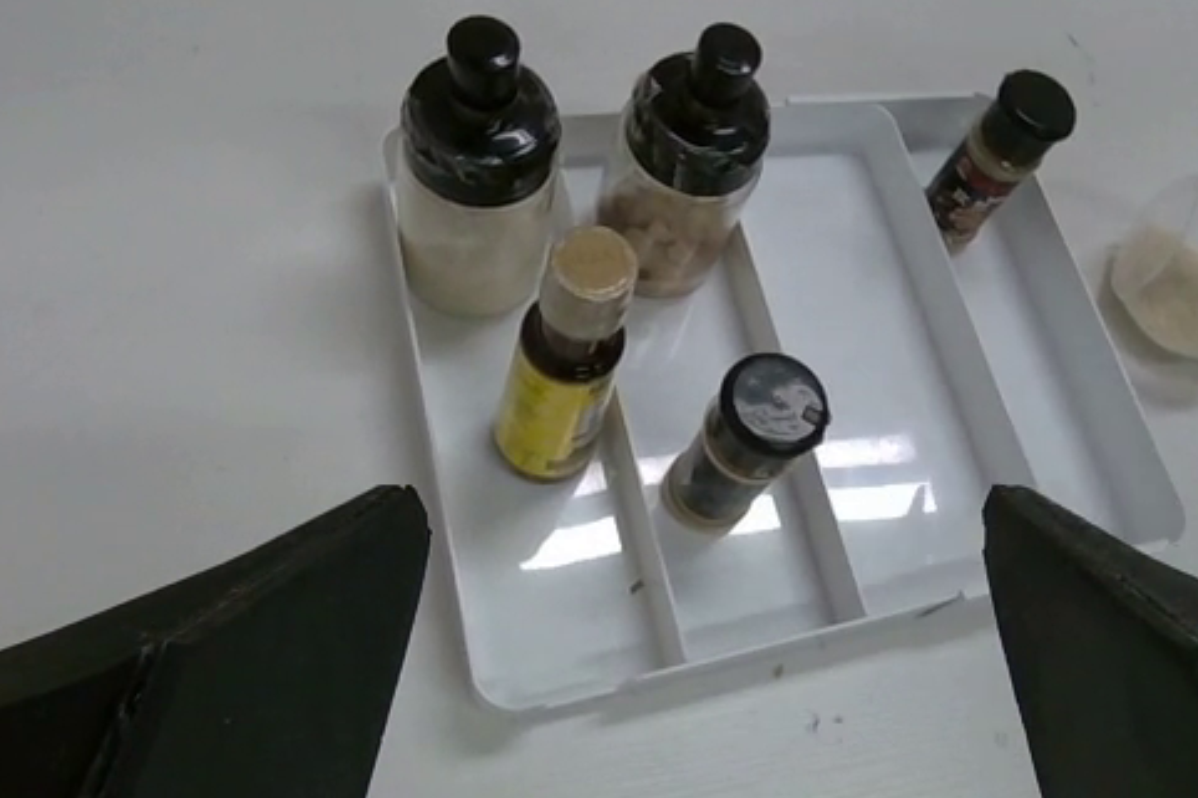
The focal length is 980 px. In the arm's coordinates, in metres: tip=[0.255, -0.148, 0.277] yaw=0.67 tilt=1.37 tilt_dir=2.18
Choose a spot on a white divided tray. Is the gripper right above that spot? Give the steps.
White divided tray: at (592, 597)
Where the gripper would land: (534, 743)
Error right in the image: about 0.018 m
Error up in the image: about 0.058 m
Image right, in the arm's axes = (cos(yaw), sin(yaw)) = (cos(0.67), sin(0.67)) = (0.784, 0.621)
Image up, in the arm's axes = (-sin(yaw), cos(yaw)) = (-0.621, 0.784)
Move = error right * image right + error up * image up = 0.018 * (0.784, 0.621) + 0.058 * (-0.621, 0.784) = (-0.022, 0.057) m
Target = tip + move = (0.255, -0.148) + (-0.022, 0.057) = (0.233, -0.091) m
Length of the move = sqrt((-0.022)^2 + 0.057^2) = 0.061 m
Lined up (within 0.02 m)? 0.061 >= 0.02, so no
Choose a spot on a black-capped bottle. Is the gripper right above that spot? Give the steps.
Black-capped bottle: at (697, 118)
Where the gripper would land: (534, 743)
Error right in the image: about 0.032 m
Error up in the image: about 0.217 m
Image right, in the arm's axes = (cos(yaw), sin(yaw)) = (cos(0.67), sin(0.67)) = (0.784, 0.621)
Image up, in the arm's axes = (-sin(yaw), cos(yaw)) = (-0.621, 0.784)
Move = error right * image right + error up * image up = 0.032 * (0.784, 0.621) + 0.217 * (-0.621, 0.784) = (-0.110, 0.190) m
Target = tip + move = (0.255, -0.148) + (-0.110, 0.190) = (0.145, 0.042) m
Length of the move = sqrt((-0.110)^2 + 0.190^2) = 0.220 m
Lined up (within 0.02 m)? 0.220 >= 0.02, so no
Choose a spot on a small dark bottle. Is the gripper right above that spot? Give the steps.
Small dark bottle: at (1027, 118)
Where the gripper would land: (534, 743)
Error right in the image: about 0.191 m
Error up in the image: about 0.266 m
Image right, in the arm's axes = (cos(yaw), sin(yaw)) = (cos(0.67), sin(0.67)) = (0.784, 0.621)
Image up, in the arm's axes = (-sin(yaw), cos(yaw)) = (-0.621, 0.784)
Move = error right * image right + error up * image up = 0.191 * (0.784, 0.621) + 0.266 * (-0.621, 0.784) = (-0.015, 0.327) m
Target = tip + move = (0.255, -0.148) + (-0.015, 0.327) = (0.240, 0.179) m
Length of the move = sqrt((-0.015)^2 + 0.327^2) = 0.327 m
Lined up (within 0.02 m)? 0.327 >= 0.02, so no
